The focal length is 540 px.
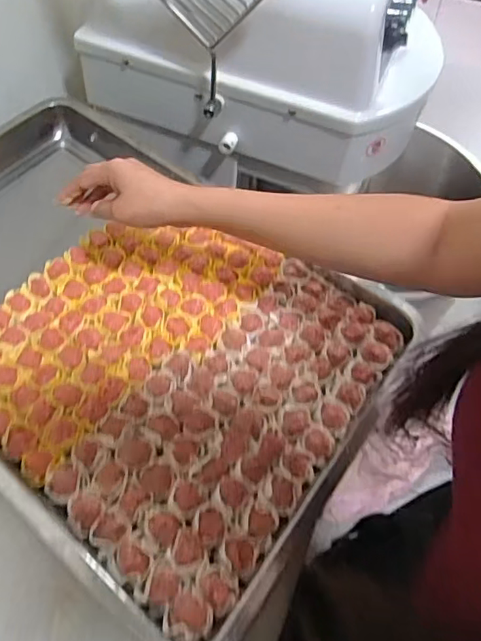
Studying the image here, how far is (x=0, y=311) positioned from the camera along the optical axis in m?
0.556

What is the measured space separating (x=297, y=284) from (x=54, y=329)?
0.870ft

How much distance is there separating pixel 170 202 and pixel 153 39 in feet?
1.342

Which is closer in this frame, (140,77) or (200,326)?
(200,326)

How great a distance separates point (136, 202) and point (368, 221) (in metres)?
0.197

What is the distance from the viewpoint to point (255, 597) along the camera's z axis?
0.457 m

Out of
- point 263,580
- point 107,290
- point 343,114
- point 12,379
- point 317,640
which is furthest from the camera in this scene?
point 317,640

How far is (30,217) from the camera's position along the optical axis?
702 mm

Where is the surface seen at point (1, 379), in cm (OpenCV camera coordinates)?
(-23.3, 5.5, 52.5)

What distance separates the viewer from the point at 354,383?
55.5cm

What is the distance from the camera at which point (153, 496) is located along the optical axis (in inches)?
19.23

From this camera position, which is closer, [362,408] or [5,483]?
[5,483]

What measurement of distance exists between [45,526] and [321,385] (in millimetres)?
273

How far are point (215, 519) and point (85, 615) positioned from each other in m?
0.132

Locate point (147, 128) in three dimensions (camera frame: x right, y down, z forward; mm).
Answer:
(-157, -322, 858)

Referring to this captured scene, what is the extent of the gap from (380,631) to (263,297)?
89.8cm

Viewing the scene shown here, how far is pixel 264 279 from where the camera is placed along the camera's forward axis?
0.609m

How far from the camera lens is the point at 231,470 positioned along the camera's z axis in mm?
507

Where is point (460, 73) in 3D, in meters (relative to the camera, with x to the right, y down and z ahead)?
(0.814, -0.920, 1.946)

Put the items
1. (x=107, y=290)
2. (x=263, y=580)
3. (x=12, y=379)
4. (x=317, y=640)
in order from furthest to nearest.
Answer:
(x=317, y=640)
(x=107, y=290)
(x=12, y=379)
(x=263, y=580)

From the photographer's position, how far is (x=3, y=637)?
461 mm

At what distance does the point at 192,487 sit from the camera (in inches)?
19.52

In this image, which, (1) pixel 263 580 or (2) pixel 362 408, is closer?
(1) pixel 263 580
